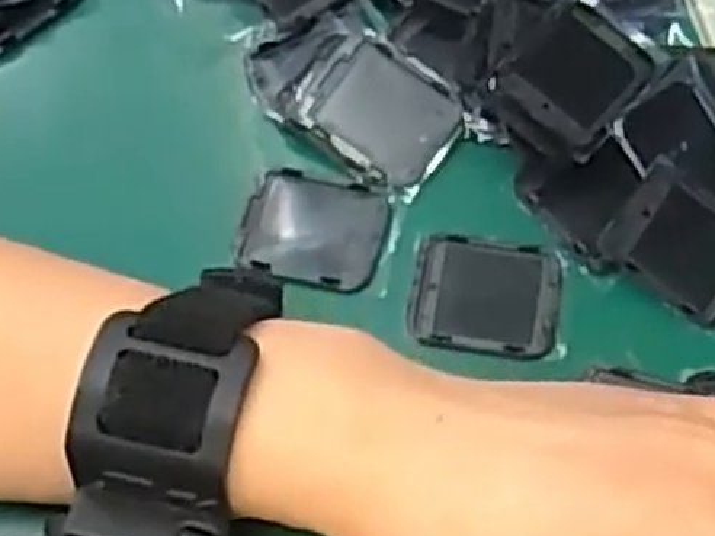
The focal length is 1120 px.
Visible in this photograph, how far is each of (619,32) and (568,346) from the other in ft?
0.299

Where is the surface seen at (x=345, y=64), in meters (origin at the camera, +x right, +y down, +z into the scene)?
(-0.003, -0.059, 0.326)

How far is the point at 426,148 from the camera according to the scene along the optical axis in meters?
0.322

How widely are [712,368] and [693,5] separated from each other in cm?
12.1

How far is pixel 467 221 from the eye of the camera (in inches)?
12.38

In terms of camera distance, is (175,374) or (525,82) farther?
(525,82)

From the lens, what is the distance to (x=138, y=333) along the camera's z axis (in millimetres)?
247

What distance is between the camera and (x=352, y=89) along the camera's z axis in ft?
1.069

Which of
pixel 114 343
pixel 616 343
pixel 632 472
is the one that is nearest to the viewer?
pixel 632 472

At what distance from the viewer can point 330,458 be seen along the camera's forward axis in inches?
9.38

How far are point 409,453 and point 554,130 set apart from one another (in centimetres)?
11.1

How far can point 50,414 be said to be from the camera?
0.252 meters

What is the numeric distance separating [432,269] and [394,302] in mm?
14

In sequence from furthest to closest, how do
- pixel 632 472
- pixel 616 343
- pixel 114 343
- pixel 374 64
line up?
pixel 374 64, pixel 616 343, pixel 114 343, pixel 632 472

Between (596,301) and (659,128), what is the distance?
52mm

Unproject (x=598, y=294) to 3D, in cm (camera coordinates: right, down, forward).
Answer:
(6.6, 0.7, 30.3)

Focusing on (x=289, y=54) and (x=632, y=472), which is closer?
(x=632, y=472)

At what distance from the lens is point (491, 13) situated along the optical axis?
1.040 ft

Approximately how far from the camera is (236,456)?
24.1 centimetres

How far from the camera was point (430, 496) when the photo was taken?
0.232 metres

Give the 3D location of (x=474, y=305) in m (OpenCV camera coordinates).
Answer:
(0.032, 0.010, 0.305)

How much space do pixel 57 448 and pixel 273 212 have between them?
3.89 inches
